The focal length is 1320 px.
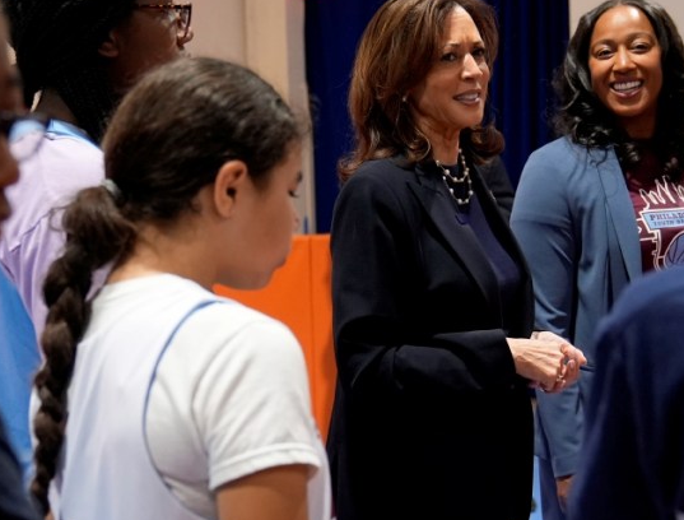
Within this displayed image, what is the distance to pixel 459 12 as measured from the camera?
270 centimetres

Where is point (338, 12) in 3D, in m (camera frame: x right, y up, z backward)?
(-0.02, 1.79, -9.70)

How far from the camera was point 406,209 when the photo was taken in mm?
2423

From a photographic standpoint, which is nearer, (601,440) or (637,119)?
(601,440)

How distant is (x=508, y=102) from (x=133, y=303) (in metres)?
7.57

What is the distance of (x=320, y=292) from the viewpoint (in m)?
6.46

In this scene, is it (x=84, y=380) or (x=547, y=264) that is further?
(x=547, y=264)

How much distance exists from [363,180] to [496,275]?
313mm

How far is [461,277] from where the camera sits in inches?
96.1

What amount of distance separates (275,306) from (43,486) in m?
4.81

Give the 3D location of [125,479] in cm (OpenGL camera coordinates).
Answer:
(-21, -22, -131)

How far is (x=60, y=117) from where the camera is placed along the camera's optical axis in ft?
6.87

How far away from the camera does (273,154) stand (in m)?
1.51

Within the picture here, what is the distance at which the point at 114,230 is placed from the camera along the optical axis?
148 centimetres

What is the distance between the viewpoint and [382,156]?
2560 millimetres

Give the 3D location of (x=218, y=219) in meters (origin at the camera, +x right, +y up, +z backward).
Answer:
(-0.14, 0.04, -1.47)

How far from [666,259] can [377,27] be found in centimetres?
77

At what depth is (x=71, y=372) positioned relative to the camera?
4.74ft

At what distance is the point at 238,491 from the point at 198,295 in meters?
0.23

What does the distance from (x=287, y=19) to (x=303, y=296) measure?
385 centimetres

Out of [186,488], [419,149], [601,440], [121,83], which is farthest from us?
[419,149]

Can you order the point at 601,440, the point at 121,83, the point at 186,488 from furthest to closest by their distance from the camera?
the point at 121,83, the point at 186,488, the point at 601,440
